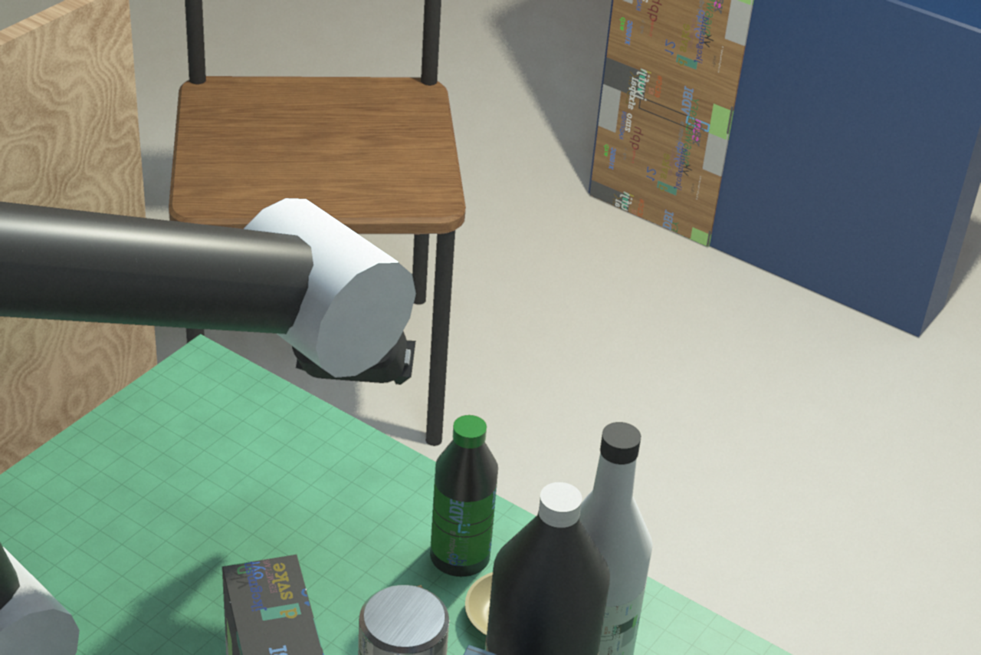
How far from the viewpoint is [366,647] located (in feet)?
4.447

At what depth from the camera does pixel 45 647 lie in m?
1.308

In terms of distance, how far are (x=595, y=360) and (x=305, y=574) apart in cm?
147.1

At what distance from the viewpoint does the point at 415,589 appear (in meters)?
1.388

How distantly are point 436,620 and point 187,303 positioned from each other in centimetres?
35.5

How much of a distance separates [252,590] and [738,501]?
1.568 metres

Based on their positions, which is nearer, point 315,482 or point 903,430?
point 315,482

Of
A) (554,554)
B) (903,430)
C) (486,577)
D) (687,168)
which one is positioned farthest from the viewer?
(687,168)

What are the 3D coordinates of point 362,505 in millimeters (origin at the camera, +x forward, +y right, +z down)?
(1616, -124, 172)

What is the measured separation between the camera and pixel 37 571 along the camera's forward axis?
1.523 m

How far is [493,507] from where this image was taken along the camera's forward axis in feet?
4.982

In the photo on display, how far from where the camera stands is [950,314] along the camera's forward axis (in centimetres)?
313.3

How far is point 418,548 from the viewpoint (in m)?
1.576

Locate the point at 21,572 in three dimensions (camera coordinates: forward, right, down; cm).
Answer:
(132.7, -37.3, 19.5)

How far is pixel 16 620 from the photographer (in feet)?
4.159

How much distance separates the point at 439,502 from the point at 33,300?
19.92 inches

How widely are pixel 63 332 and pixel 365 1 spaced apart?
2.347 meters

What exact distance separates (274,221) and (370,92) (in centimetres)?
147.5

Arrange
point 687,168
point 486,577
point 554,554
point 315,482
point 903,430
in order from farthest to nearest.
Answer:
point 687,168, point 903,430, point 315,482, point 486,577, point 554,554

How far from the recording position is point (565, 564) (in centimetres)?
120.5

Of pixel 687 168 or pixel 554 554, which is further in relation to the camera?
pixel 687 168

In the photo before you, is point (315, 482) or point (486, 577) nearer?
point (486, 577)

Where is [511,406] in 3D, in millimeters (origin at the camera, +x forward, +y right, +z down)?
(2847, 36, 135)
